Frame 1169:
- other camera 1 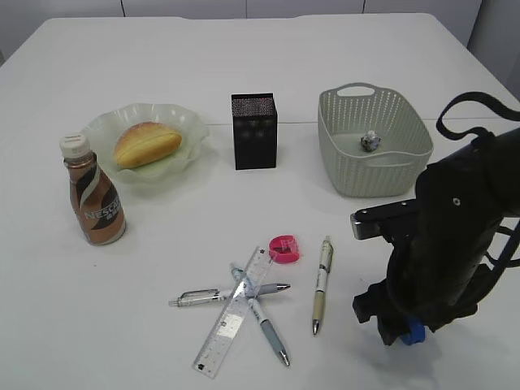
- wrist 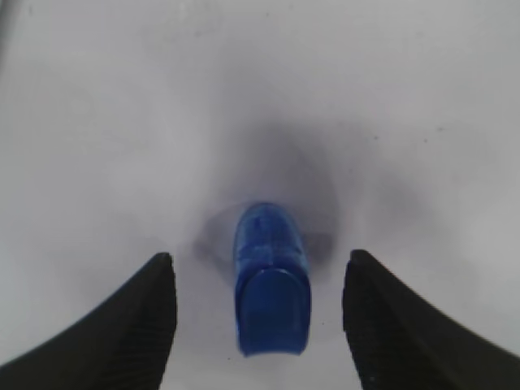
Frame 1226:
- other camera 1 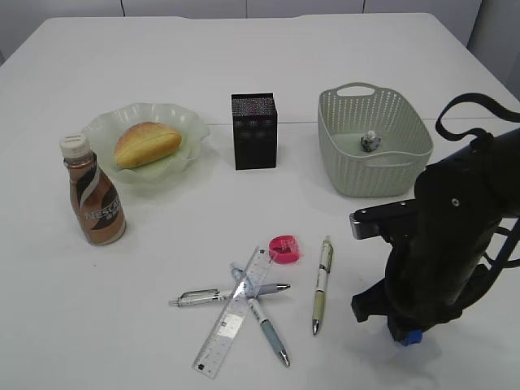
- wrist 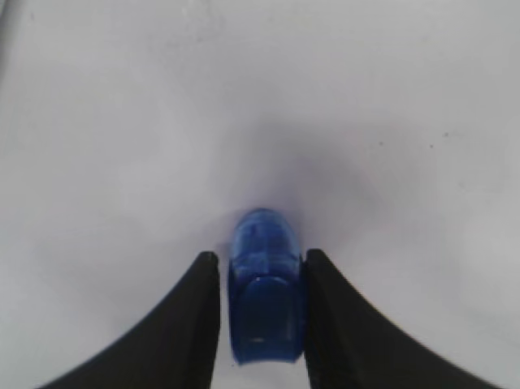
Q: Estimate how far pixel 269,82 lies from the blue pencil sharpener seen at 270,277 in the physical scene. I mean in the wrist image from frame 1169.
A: Taking depth into account, the blue pencil sharpener seen at 270,277 and pixel 269,82 are 55 millimetres apart.
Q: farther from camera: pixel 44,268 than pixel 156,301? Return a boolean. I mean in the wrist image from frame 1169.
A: True
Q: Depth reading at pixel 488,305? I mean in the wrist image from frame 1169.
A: The estimated depth of pixel 488,305 from the camera is 142 millimetres.
